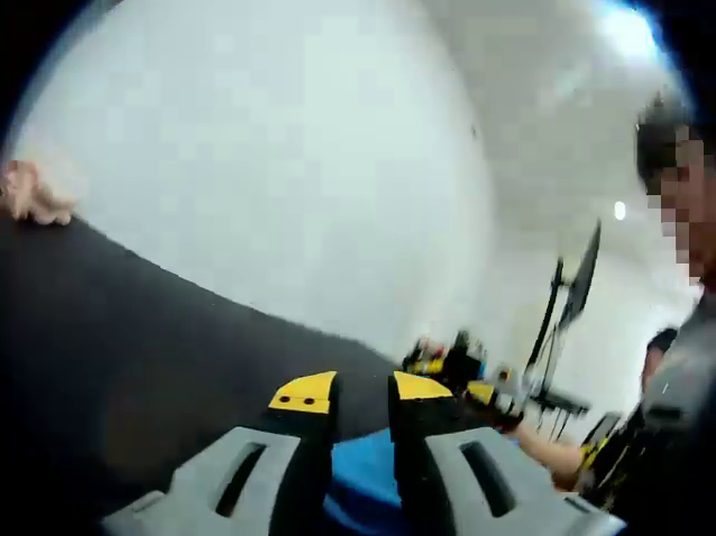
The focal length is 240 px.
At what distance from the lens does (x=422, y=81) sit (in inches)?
31.60

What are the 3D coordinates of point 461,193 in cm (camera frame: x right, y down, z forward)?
(60.8, -44.0, 125.7)

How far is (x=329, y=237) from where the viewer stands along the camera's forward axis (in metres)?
0.679

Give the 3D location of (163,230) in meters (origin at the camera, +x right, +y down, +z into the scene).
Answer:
(-0.402, -0.078, 0.364)

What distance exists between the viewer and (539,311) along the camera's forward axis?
6.113 feet

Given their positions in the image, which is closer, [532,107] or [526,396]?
[526,396]

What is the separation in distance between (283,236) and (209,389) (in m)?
0.463

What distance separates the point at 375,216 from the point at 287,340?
1.659 feet

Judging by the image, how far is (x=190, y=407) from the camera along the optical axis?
0.388ft

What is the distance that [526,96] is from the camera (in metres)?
1.027

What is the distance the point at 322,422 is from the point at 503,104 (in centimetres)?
203.4

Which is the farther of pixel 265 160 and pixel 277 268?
pixel 277 268

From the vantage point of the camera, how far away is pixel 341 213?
27.12 inches

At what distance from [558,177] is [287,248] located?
2.248m

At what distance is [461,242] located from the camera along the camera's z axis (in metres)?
1.380

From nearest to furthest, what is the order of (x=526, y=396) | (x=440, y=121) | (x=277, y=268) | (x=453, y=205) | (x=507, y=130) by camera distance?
(x=526, y=396), (x=277, y=268), (x=440, y=121), (x=453, y=205), (x=507, y=130)

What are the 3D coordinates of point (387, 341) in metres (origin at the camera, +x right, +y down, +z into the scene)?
(0.133, 0.330, 1.030)

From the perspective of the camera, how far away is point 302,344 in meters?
0.480

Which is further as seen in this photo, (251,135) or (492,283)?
(492,283)

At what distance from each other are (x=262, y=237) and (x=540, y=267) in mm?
2614

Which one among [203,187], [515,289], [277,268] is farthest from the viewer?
[515,289]

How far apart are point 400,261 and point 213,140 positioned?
0.783m

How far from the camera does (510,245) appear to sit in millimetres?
2276
